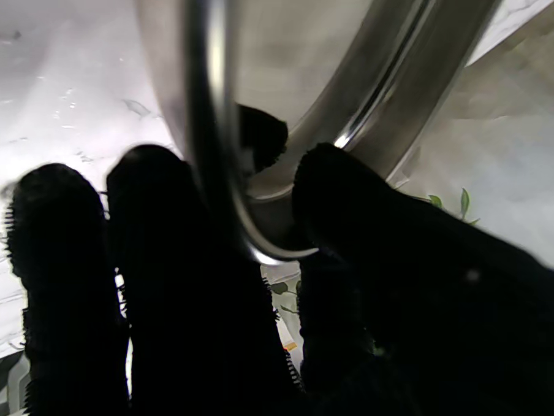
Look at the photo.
Is the point at <11, 326> nearer the camera than the point at <41, 126> is? (yes/no)
Answer: No.
Estimate how far from the lens the point at <472, 183> is. In m, please.
Answer: 0.562 meters.
Can you estimate how far the point at <11, 326> is from the point at <41, 147> (m)?
Answer: 0.238 meters.
Which has the larger distance to the camera, the point at <41, 147> or the point at <523, 245>?
Answer: The point at <523, 245>.
Which object, the point at <105, 59> or the point at <453, 180>, has more distance to the camera?
Answer: The point at <453, 180>.
How far apart, point to point, are the point at <523, 245> and the point at <472, 183> (m)?
Answer: 0.117 meters.
I need the actual distance from the point at <41, 126> to the point at <453, 180>, not the on-screen one. In m, please.
Answer: 0.589 meters.
